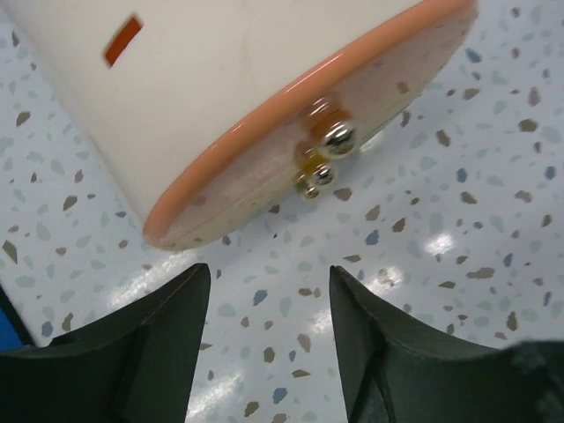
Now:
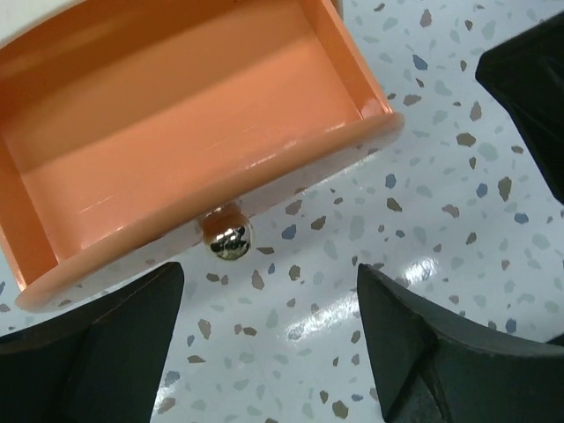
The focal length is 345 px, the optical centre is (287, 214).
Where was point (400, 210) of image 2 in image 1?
[475, 202]
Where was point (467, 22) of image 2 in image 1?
[514, 9]
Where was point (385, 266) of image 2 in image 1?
[468, 258]
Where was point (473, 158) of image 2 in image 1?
[537, 142]
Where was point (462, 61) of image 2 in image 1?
[515, 50]
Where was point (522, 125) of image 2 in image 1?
moved
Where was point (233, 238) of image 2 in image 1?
moved
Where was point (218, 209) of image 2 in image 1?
moved
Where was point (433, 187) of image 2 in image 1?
[503, 176]
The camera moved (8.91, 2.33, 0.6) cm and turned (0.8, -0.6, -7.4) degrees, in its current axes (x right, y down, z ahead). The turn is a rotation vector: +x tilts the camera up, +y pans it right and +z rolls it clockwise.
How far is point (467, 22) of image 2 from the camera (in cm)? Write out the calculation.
In image 1: (514, 9)
Lens distortion: small
With the camera's turn undone = (514, 9) rotated by (-0.8, 0.6, 7.4) degrees = (542, 45)
Parallax in x = 542 - 467 = 75 px
Pixels from centre = 542 - 287 = 255 px
Depth = (focal length * move right - pixels from centre * move ahead) / parallax = (345 * 8.91 - 255 * 0.6) / 75 = (3073.95 - 153) / 75 = 2920.95 / 75 = 38.9 cm
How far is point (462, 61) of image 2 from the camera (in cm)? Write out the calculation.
In image 1: (515, 50)
Lens distortion: small
With the camera's turn undone = (515, 50) rotated by (-0.8, 0.6, 7.4) degrees = (538, 86)
Parallax in x = 538 - 462 = 76 px
Pixels from centre = 538 - 287 = 251 px
Depth = (focal length * move right - pixels from centre * move ahead) / parallax = (345 * 8.91 - 251 * 0.6) / 76 = (3073.95 - 150.6) / 76 = 2923.35 / 76 = 38.5 cm
